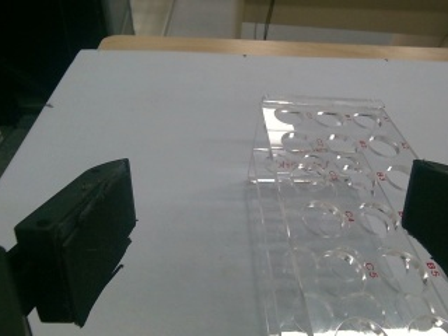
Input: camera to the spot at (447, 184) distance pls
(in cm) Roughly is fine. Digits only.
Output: 8
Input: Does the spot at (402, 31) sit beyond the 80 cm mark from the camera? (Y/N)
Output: Y
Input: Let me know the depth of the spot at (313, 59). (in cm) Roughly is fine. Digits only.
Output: 40
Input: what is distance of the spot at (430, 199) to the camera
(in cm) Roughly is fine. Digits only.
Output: 9
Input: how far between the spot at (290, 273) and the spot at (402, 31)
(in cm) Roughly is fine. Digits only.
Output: 170
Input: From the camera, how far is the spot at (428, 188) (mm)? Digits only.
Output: 88
